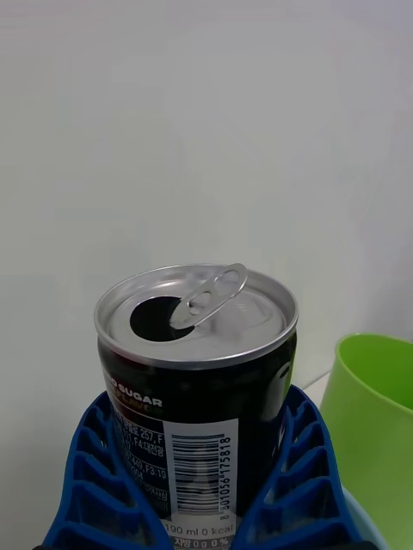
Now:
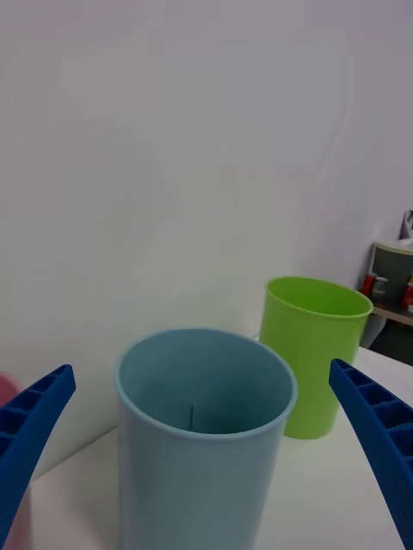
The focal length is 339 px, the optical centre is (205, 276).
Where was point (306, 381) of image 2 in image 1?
[388, 497]
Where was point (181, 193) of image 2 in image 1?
[234, 218]
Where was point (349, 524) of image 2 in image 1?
out of view
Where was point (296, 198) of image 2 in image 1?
[379, 222]
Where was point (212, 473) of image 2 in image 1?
out of view
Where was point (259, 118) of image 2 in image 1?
[347, 118]
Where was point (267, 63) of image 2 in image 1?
[367, 42]
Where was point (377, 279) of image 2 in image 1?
out of view
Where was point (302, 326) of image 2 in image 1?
[392, 424]
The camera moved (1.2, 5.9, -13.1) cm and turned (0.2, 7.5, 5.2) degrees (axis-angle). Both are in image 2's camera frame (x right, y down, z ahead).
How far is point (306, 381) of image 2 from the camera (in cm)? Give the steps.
Match in image 1: (388, 497)
Lens distortion: small
Without the rotation = (388, 497) rotated by (-0.2, -7.5, -5.2) degrees = (352, 470)
Parallax in y = 470 − 381 = 89 px
Pixels from centre = 470 − 276 = 194 px
Depth = (focal length × move down − pixels from centre × move ahead) / parallax = (339 × 5.9 − 194 × (-13.1)) / 89 = (2000.1 − (-2541.4)) / 89 = 4541.5 / 89 = 51.0 cm
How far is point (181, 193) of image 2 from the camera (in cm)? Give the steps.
Match in image 1: (234, 218)
Lens distortion: small
Without the rotation = (234, 218) rotated by (-0.2, -7.5, -5.2) degrees = (184, 219)
Parallax in y = 219 − 193 = 26 px
Pixels from centre = 219 − 276 = -57 px
Depth = (focal length × move down − pixels from centre × move ahead) / parallax = (339 × 5.9 − (-57) × (-13.1)) / 26 = (2000.1 − 746.7) / 26 = 1253.4 / 26 = 48.2 cm
